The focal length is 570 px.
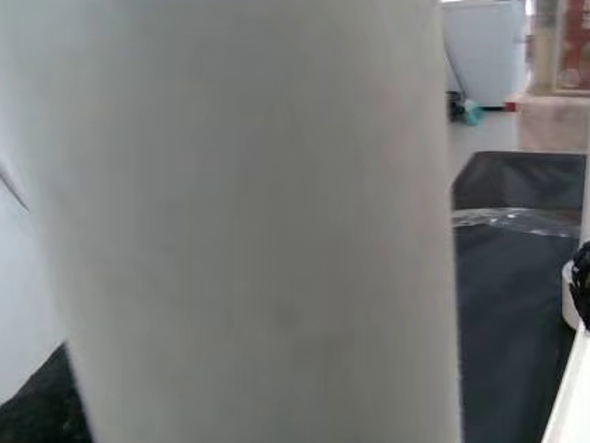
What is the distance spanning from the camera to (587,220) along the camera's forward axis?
0.33 meters

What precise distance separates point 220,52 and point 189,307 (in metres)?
0.02

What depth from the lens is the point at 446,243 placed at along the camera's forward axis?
63 millimetres

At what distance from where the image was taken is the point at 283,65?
49 millimetres

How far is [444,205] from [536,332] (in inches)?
12.33

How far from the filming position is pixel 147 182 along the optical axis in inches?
2.18

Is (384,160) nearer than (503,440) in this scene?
Yes

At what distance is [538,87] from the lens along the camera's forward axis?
3.263 ft

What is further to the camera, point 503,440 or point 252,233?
point 503,440

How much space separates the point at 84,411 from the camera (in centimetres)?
6.6

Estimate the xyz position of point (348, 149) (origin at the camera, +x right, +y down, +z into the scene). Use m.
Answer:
(0.005, -0.007, 0.051)

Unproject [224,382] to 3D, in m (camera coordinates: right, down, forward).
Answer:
(-0.007, 0.016, 0.056)

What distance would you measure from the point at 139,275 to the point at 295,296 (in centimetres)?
1.6

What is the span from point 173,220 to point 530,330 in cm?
33.2

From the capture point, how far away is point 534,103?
3.191 ft

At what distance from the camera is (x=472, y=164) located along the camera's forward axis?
2.078ft

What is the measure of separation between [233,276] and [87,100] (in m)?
0.02

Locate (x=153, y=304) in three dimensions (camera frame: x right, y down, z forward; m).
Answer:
(-0.014, 0.008, 0.057)

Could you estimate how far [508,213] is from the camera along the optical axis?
496 mm

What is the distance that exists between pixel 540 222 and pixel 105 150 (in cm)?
47.6
